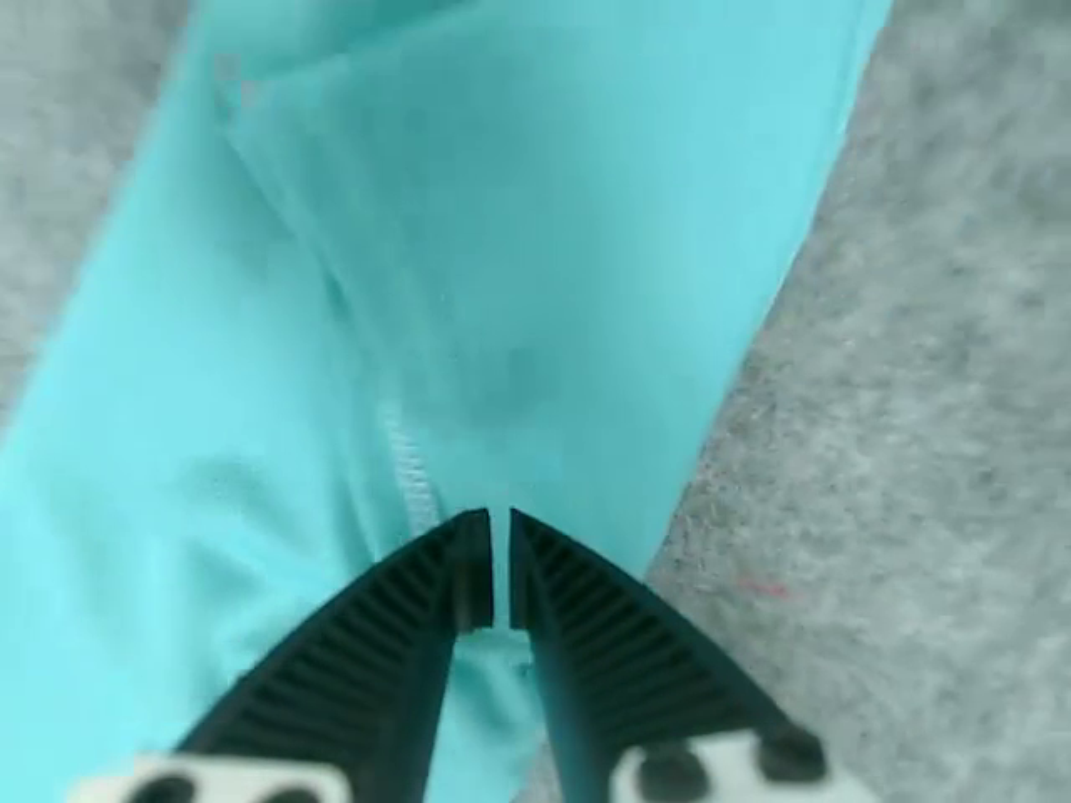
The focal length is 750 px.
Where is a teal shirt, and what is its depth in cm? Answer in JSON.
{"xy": [553, 251], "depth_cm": 14.8}
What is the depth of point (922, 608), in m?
0.171
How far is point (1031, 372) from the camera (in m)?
0.156
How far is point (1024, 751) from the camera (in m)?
0.176
